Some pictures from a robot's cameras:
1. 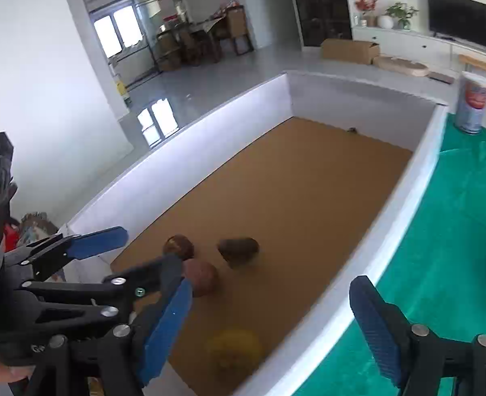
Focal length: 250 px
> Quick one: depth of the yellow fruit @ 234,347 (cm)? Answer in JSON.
{"result_cm": 17.8}
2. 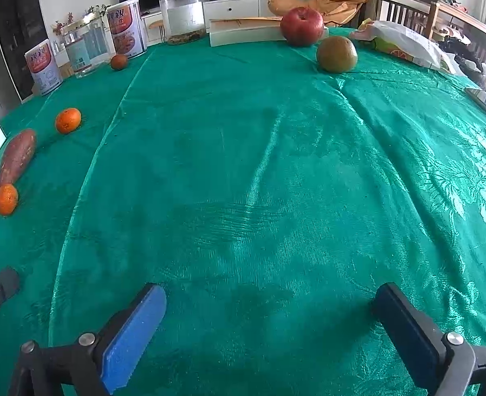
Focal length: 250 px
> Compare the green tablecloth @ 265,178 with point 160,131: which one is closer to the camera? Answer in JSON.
{"result": "green tablecloth @ 265,178"}
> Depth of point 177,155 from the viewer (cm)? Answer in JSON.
{"result_cm": 17.8}
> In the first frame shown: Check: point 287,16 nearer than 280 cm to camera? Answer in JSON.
{"result": false}
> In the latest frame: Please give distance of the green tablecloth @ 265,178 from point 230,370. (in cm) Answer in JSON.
{"result_cm": 11.0}
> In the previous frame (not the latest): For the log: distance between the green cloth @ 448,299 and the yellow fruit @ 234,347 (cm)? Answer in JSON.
{"result_cm": 20.7}
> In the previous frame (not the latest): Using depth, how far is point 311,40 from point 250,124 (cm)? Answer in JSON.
{"result_cm": 319.4}
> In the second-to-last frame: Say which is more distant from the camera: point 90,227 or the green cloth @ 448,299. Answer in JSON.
{"result": "point 90,227"}
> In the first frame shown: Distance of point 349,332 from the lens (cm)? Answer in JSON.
{"result_cm": 17.9}
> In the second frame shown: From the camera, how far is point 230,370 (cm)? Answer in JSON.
{"result_cm": 8.7}
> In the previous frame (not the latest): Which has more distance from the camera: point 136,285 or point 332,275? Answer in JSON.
{"result": "point 332,275"}
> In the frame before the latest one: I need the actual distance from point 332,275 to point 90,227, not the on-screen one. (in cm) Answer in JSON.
{"result_cm": 31.2}
